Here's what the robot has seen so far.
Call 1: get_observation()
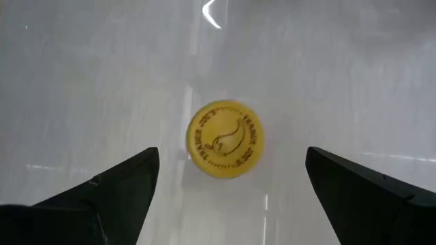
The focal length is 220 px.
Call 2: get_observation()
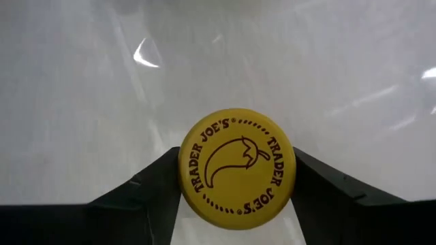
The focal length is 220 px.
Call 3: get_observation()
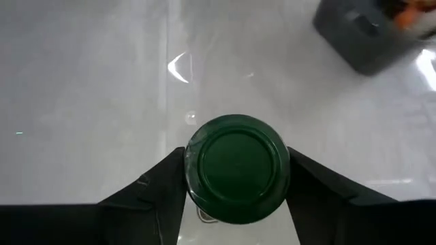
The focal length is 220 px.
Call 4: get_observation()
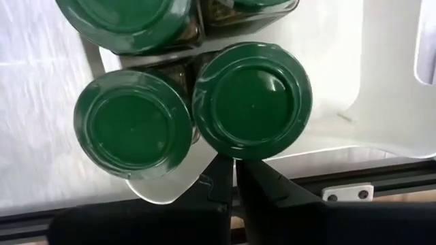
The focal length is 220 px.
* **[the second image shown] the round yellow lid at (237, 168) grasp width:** 45 mm.
